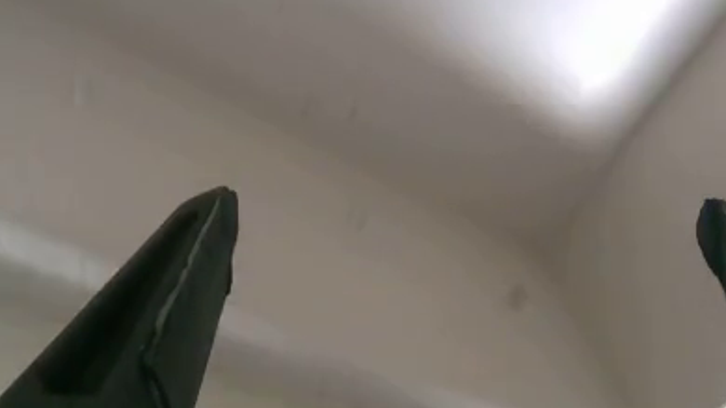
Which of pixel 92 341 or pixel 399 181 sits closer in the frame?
pixel 92 341

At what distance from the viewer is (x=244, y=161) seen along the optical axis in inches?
9.82

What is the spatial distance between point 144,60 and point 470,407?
0.187m

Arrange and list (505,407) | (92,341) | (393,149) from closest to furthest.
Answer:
(92,341) → (505,407) → (393,149)

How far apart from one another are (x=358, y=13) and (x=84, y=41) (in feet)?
0.353

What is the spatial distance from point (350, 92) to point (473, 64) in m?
0.056

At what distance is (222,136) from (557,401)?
166 millimetres

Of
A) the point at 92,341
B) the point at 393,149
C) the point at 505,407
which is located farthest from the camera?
the point at 393,149

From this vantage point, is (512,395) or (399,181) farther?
(399,181)

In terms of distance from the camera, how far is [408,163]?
0.942 ft

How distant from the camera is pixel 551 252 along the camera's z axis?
0.934ft

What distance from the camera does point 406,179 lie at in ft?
0.948

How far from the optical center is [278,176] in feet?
0.827

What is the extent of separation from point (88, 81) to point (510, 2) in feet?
0.556

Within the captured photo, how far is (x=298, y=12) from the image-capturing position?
0.258m

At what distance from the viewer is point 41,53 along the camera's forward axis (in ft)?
0.783

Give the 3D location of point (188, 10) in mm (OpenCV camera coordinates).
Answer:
(-68, -77, 255)

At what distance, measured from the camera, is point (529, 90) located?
0.906 feet

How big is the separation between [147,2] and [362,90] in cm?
9.1

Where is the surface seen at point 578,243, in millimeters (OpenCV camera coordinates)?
(98, 18, 269)

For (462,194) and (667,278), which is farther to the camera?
(462,194)

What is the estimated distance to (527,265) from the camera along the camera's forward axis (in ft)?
0.920

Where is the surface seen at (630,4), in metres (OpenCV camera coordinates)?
(0.115, -0.086, 0.254)
